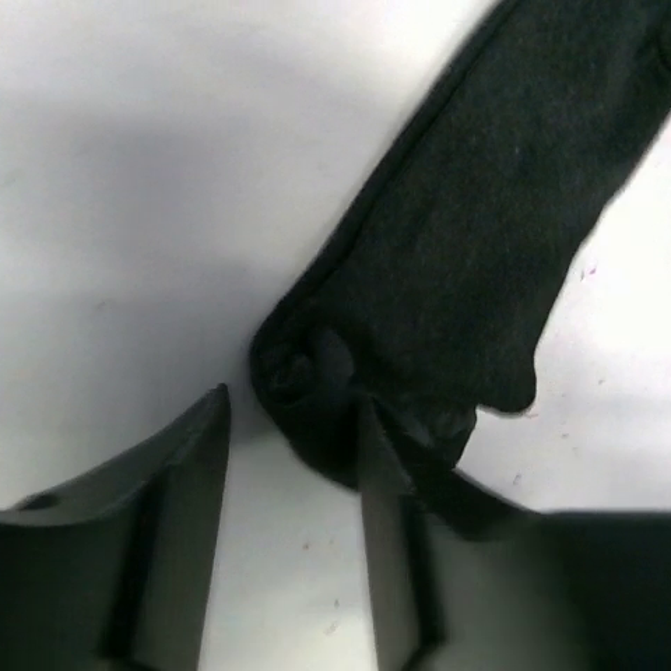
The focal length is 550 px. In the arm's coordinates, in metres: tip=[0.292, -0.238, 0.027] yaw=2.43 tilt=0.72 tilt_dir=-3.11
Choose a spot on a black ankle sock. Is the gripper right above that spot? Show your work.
Black ankle sock: at (421, 308)
Where the gripper would land: (277, 390)
Offset right in the image ≈ 0.051 m
Offset up in the image ≈ 0.015 m
Image right, in the arm's axes = (cos(yaw), sin(yaw)) = (cos(2.43), sin(2.43)) = (-0.757, 0.653)
Image up, in the arm's axes = (-sin(yaw), cos(yaw)) = (-0.653, -0.757)
Move = offset right * image right + offset up * image up = 0.051 * (-0.757, 0.653) + 0.015 * (-0.653, -0.757) = (-0.048, 0.022) m
Target = tip + move = (0.292, -0.238) + (-0.048, 0.022) = (0.244, -0.216) m
Distance to move = sqrt((-0.048)^2 + 0.022^2) = 0.053 m
Lined up (within 0.02 m)? 0.053 >= 0.02, so no
